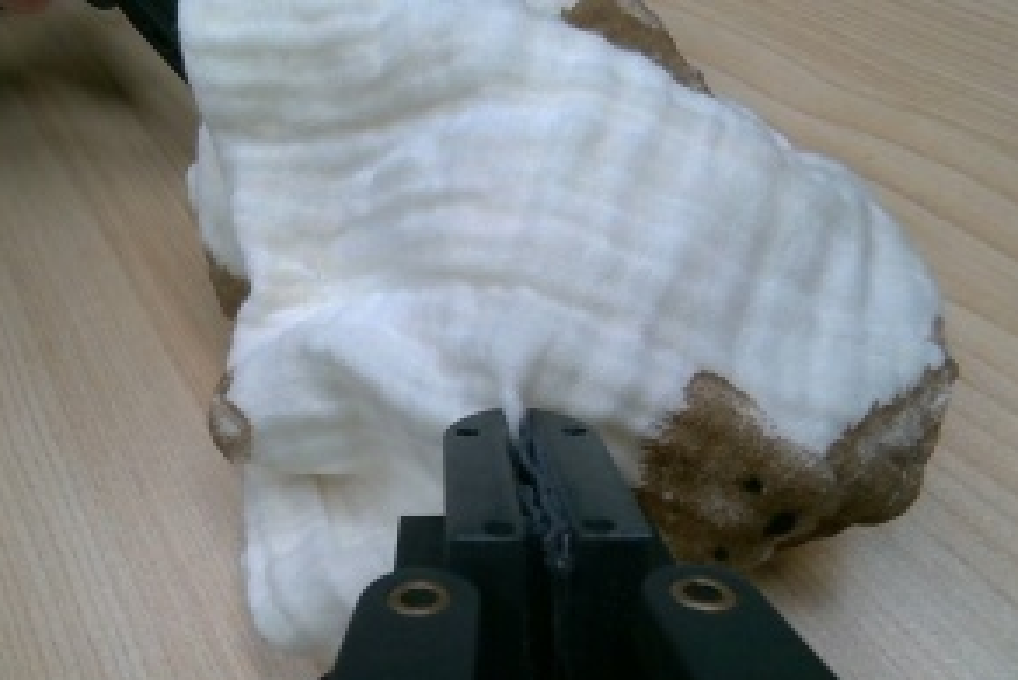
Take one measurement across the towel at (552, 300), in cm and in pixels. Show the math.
Physical size ≈ 10.4 cm
Edges: (233, 329), (924, 268)
Size in pixels = sqrt((924 - 233)^2 + (329 - 268)^2) = 694 px
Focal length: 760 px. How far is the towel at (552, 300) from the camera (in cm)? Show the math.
Depth = focal length * physical size / size in pixels = 760 * 10.4 / 694 = 11.4 cm
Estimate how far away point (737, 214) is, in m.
0.101
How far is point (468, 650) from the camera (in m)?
0.062
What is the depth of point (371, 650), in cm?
6.3
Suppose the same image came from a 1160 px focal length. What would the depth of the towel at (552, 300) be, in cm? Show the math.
Depth = focal length * physical size / size in pixels = 1160 * 10.4 / 694 = 17.4 cm
